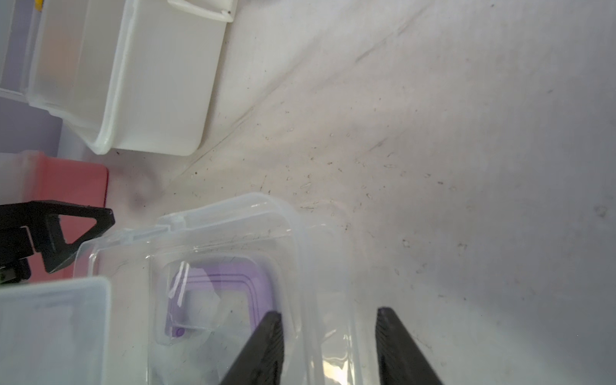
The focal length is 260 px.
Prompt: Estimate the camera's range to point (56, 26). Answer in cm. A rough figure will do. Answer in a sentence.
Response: The camera is separated from point (56, 26) by 23 cm.

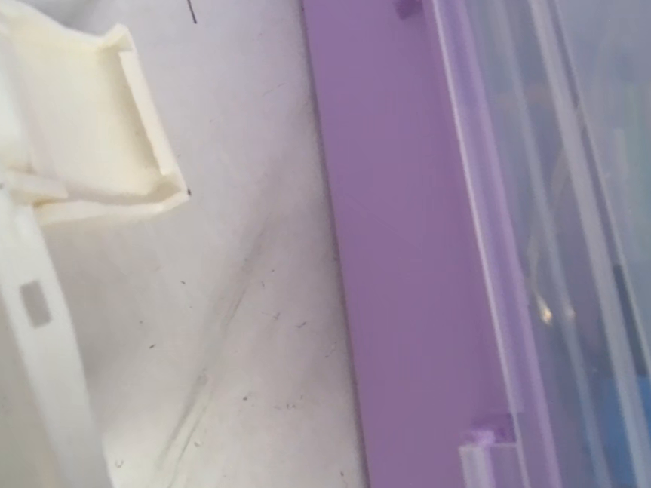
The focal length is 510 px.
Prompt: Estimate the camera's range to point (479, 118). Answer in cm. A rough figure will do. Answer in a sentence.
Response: The camera is separated from point (479, 118) by 12 cm.

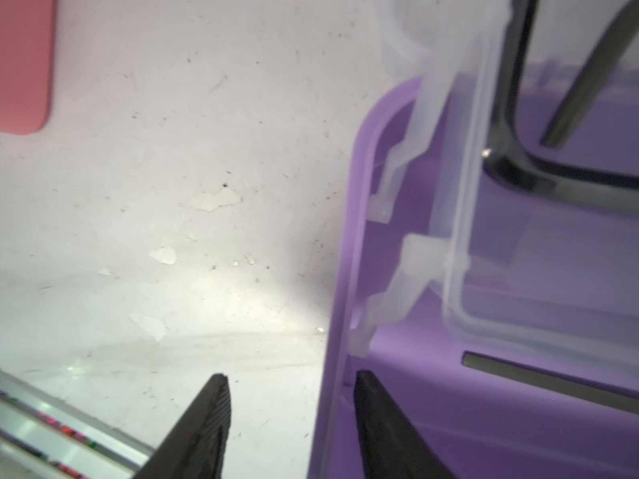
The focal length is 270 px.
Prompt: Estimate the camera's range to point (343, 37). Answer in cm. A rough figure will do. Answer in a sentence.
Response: The camera is separated from point (343, 37) by 15 cm.

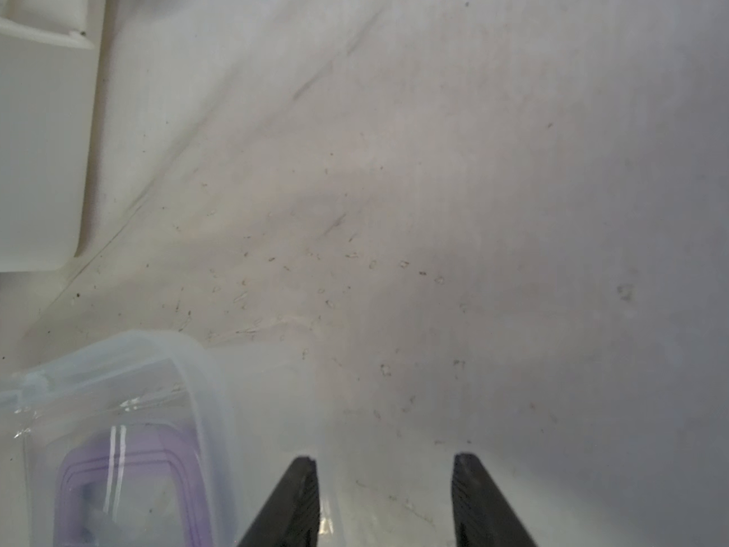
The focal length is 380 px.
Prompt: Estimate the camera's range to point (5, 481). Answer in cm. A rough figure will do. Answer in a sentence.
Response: The camera is separated from point (5, 481) by 26 cm.

